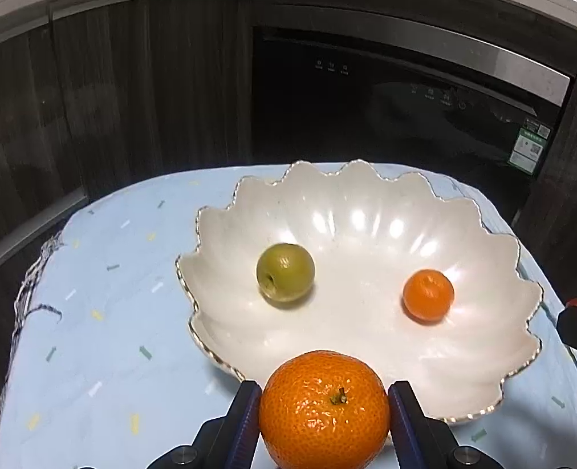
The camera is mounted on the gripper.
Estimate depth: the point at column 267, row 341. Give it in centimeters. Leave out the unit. 25.9
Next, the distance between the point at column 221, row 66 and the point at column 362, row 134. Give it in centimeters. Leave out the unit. 34.0
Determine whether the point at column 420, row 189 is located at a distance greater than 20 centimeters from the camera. Yes
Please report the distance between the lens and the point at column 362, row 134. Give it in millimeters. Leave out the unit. 626
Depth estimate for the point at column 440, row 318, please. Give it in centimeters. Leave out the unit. 26.5
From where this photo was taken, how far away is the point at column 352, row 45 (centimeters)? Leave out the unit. 54.6
